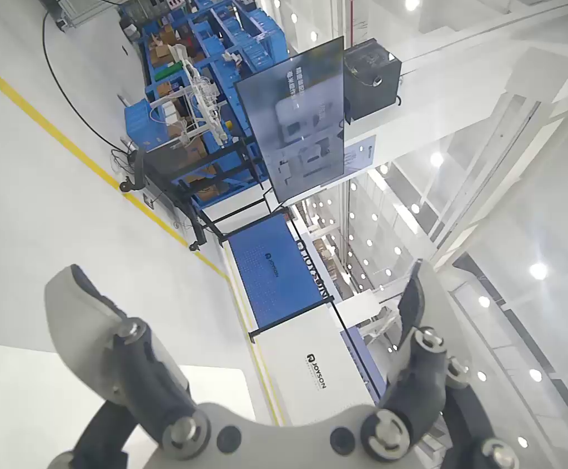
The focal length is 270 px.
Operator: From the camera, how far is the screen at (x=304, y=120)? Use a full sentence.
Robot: By my estimate, the screen at (x=304, y=120) is 7.6 ft from the camera.
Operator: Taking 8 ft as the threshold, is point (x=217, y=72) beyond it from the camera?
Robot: yes
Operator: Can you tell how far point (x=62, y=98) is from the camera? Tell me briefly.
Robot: The camera is separated from point (x=62, y=98) by 5.5 ft.
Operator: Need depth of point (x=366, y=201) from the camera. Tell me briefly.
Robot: Point (x=366, y=201) appears at a camera distance of 21.8 ft.
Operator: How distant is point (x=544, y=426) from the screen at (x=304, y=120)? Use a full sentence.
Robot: The vector from the screen at (x=304, y=120) to point (x=544, y=426) has a length of 21.5 ft.
